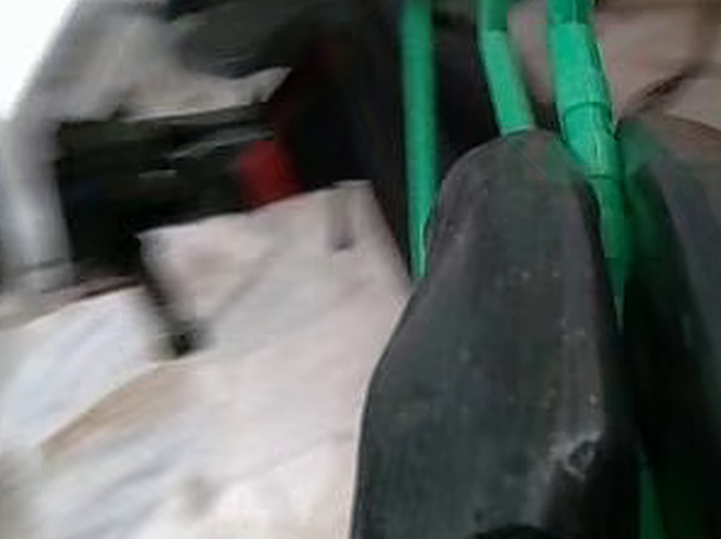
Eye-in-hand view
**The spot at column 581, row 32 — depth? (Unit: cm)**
8.9 cm

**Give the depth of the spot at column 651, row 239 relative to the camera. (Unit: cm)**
7.2 cm

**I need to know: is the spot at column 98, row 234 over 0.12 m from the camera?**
yes

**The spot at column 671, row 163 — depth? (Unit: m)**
0.073 m

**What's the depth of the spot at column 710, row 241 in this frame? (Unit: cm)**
6.6 cm

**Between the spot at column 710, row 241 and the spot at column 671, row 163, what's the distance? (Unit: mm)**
9 mm

